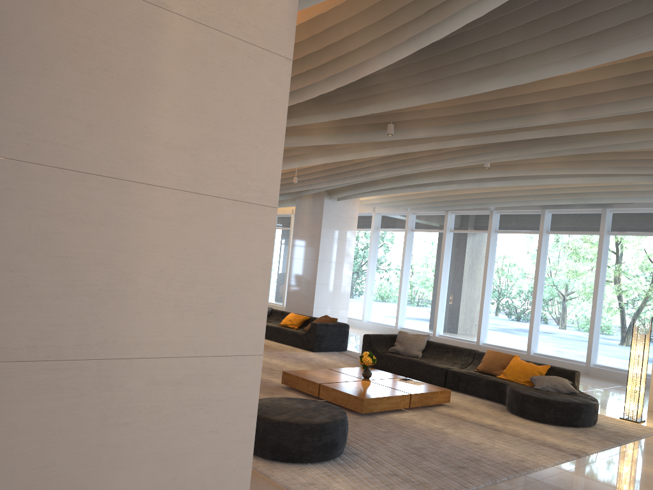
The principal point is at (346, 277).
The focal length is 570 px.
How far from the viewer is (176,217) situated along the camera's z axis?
210 cm

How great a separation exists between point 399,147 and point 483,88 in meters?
3.11

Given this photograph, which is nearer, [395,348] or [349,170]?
[395,348]

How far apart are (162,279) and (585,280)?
1170 centimetres

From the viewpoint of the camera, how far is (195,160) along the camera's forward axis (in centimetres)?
213

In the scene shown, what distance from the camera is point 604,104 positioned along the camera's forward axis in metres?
5.76

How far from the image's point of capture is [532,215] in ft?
43.5

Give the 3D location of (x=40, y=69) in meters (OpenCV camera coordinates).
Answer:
(-0.95, -0.65, 1.77)

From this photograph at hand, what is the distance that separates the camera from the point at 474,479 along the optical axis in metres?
4.75

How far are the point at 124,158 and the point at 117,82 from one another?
0.83ft

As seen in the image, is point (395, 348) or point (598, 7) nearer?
point (598, 7)

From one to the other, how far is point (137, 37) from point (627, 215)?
38.4 ft

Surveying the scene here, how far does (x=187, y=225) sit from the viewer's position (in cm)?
213

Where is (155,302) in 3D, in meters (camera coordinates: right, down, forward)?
(-0.70, 0.09, 2.07)

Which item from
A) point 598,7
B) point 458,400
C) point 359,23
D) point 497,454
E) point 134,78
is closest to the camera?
point 134,78

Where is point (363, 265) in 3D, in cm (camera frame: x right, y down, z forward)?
(53, -39, 1744)

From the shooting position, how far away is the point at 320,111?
7.11 metres

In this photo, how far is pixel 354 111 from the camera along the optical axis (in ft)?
22.2

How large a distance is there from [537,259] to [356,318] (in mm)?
6333

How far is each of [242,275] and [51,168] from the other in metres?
0.80

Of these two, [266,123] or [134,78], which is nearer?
[134,78]

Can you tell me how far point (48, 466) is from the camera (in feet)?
6.12

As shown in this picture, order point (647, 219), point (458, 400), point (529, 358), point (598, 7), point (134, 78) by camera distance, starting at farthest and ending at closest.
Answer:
point (529, 358)
point (647, 219)
point (458, 400)
point (598, 7)
point (134, 78)
